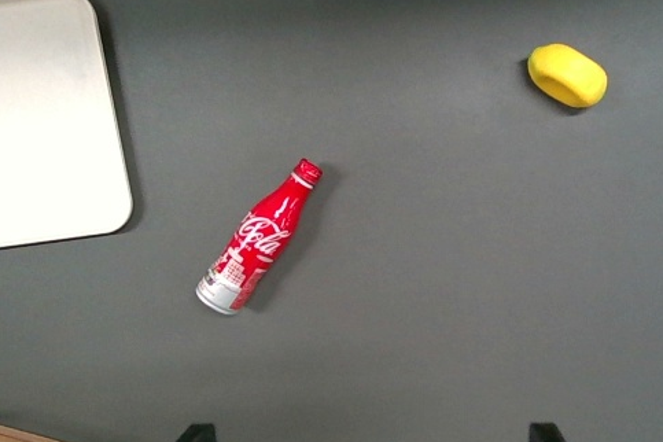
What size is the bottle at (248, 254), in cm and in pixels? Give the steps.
True size ~ 19.1 cm
Edges: (211, 307), (313, 164)
Apparent size = sqrt((313 - 211)**2 + (307 - 164)**2) = 176 px
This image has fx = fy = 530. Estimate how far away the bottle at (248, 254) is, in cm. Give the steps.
Distance = focal length * true size / apparent size = 530 * 19.1 / 176 = 57.5 cm
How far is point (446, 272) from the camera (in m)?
0.607
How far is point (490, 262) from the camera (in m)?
0.605
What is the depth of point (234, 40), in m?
0.583
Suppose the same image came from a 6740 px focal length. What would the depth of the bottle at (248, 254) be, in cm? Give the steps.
Distance = focal length * true size / apparent size = 6740 * 19.1 / 176 = 731.4 cm
